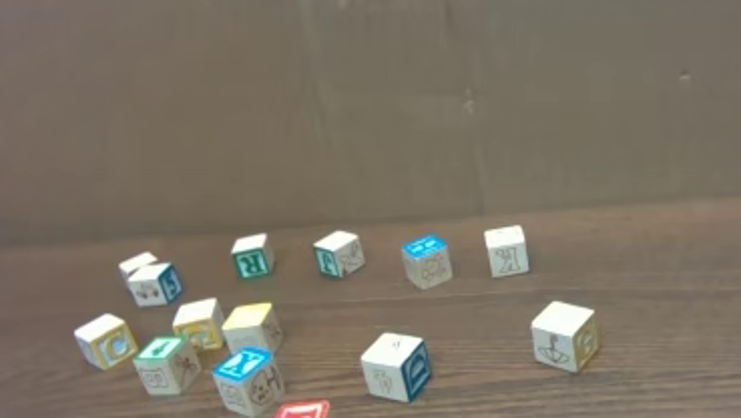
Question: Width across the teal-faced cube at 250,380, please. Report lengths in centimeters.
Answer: 3.9 centimeters.

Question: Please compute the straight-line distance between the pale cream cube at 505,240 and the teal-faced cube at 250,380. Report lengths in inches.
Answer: 8.6 inches.

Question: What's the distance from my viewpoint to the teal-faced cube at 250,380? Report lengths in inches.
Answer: 16.2 inches.

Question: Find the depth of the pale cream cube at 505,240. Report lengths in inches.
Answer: 20.4 inches.

